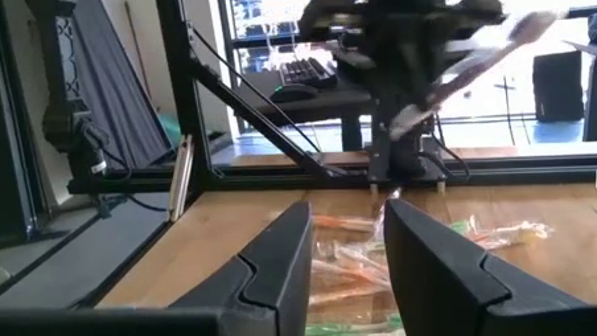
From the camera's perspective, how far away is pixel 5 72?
2.495m

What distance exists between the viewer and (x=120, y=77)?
10.809 feet

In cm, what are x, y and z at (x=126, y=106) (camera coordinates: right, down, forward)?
(-131.0, -47.3, 328.4)

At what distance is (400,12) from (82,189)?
0.744 metres

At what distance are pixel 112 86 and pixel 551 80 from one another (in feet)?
10.854

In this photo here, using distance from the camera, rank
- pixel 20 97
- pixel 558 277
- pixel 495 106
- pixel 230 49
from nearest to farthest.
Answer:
pixel 558 277 < pixel 20 97 < pixel 495 106 < pixel 230 49

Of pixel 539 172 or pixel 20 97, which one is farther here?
pixel 20 97

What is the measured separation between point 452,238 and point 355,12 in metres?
0.287

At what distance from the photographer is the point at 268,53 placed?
3.895 m

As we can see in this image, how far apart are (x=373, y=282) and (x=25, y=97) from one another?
2.815 meters

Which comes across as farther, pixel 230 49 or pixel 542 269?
pixel 230 49

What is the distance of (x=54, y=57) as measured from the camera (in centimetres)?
73.2

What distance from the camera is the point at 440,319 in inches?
2.86

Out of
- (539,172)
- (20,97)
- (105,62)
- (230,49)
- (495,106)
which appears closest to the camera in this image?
(539,172)

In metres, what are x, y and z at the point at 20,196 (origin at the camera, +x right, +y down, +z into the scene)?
(-1.684, 0.168, 2.656)

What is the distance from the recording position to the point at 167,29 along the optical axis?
2.274ft

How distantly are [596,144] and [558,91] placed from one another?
288.6 centimetres

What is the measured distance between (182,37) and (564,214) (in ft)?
2.054

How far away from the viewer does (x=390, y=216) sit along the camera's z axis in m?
0.098

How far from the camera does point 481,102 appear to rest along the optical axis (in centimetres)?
346.5

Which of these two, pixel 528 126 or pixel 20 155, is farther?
pixel 528 126

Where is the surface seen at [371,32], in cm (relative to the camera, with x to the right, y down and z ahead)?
(6.1, -11.2, 34.6)

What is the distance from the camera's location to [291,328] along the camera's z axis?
7.4cm
